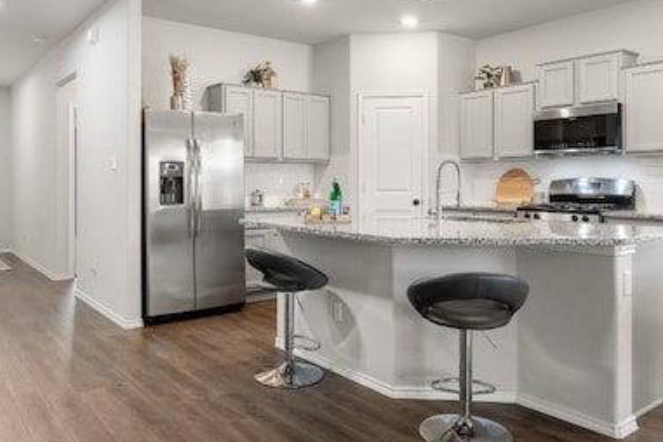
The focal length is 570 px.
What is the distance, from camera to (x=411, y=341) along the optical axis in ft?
10.4

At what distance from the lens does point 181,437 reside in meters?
2.66

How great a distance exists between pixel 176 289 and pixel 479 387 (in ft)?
8.79

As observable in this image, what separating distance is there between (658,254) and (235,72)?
4.38 m

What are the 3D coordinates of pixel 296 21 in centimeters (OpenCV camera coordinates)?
(-36, -200, 558)

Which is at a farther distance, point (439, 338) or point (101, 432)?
point (439, 338)

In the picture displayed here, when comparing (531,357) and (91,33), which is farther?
(91,33)

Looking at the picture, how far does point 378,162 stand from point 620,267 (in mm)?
3641

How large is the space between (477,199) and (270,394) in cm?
397

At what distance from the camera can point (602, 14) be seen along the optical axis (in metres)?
5.34

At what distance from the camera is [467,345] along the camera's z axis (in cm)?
265

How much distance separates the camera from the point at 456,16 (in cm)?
550

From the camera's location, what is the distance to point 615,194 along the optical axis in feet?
17.2

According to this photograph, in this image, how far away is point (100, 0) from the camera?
480 centimetres

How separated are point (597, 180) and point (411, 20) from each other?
2320mm

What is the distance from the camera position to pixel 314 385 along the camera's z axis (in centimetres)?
334

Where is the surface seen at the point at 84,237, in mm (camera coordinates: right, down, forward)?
(-2449, 161, 5451)

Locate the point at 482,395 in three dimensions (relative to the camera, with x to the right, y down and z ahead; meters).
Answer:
(0.82, 0.95, 3.19)

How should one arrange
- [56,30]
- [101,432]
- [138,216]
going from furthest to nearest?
1. [56,30]
2. [138,216]
3. [101,432]

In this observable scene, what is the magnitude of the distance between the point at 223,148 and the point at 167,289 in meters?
1.33

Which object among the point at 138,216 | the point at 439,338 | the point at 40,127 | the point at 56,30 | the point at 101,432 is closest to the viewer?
the point at 101,432

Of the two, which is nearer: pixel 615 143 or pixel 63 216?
pixel 615 143

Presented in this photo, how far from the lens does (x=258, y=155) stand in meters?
5.86
